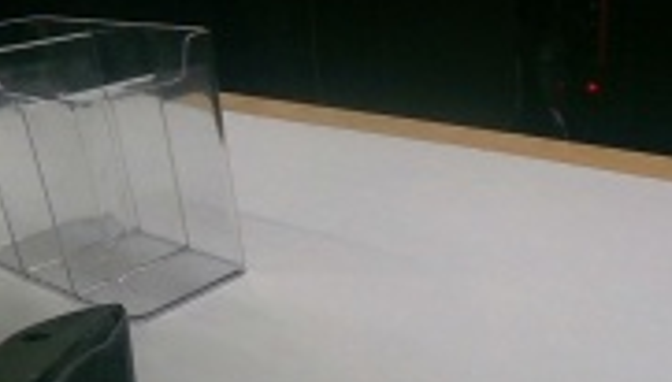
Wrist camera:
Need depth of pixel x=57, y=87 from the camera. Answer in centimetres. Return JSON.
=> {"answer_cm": 36.8}
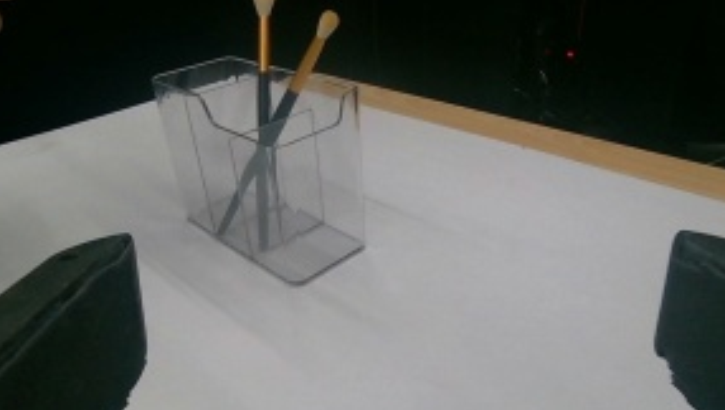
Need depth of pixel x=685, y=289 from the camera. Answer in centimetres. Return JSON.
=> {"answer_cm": 8.3}
